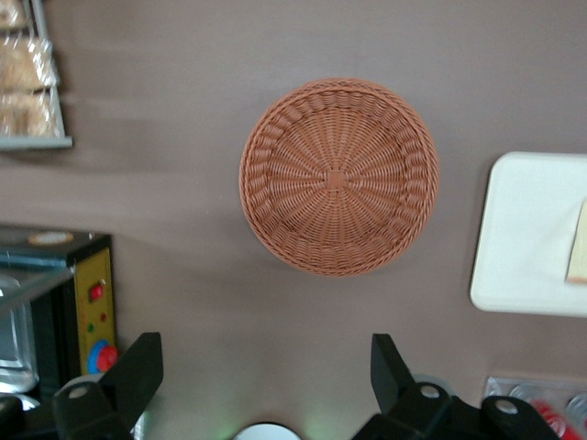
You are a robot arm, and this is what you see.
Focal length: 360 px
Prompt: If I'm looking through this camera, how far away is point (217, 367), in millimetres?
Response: around 673 mm

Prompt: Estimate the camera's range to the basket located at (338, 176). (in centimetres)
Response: around 56.1 cm

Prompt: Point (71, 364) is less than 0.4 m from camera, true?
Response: no

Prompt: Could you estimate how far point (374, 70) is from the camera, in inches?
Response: around 21.1 in

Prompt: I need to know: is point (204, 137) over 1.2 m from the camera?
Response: no

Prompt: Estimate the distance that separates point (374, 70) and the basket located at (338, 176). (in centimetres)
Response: around 16.8 cm

